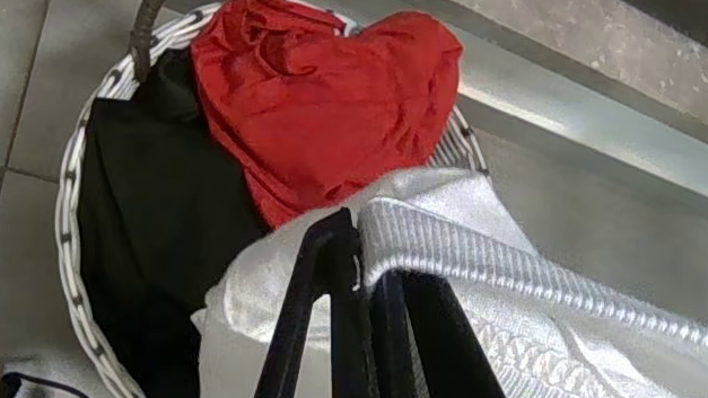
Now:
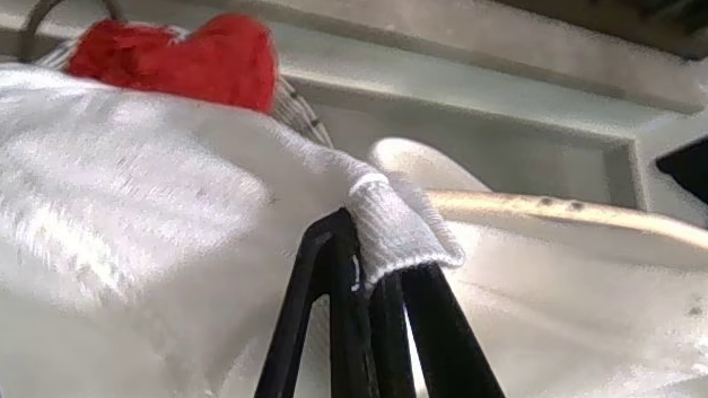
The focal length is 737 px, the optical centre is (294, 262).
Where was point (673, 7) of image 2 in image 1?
out of view
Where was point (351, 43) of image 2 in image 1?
[539, 70]
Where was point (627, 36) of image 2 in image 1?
out of view
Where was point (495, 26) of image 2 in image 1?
out of view
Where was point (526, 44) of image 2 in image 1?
out of view
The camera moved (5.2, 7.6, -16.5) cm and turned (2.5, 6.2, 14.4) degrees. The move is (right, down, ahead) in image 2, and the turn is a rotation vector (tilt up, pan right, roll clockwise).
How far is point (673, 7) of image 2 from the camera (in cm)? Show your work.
In image 1: out of view, so can't triangulate
Depth by eye ≈ 121.7 cm
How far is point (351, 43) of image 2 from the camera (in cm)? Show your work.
In image 1: (539, 70)
Lens distortion: small
With the camera's turn undone = (539, 70) rotated by (-2.5, -6.2, -14.4) degrees = (403, 65)
Parallax in x = 403 - 351 = 52 px
Pixels from centre = 403 - 294 = 109 px
Depth = (focal length * move right - pixels from centre * move ahead) / parallax = (737 * 5.2 - 109 * (-16.5)) / 52 = (3832.4 - (-1798.5)) / 52 = 5630.9 / 52 = 108.3 cm
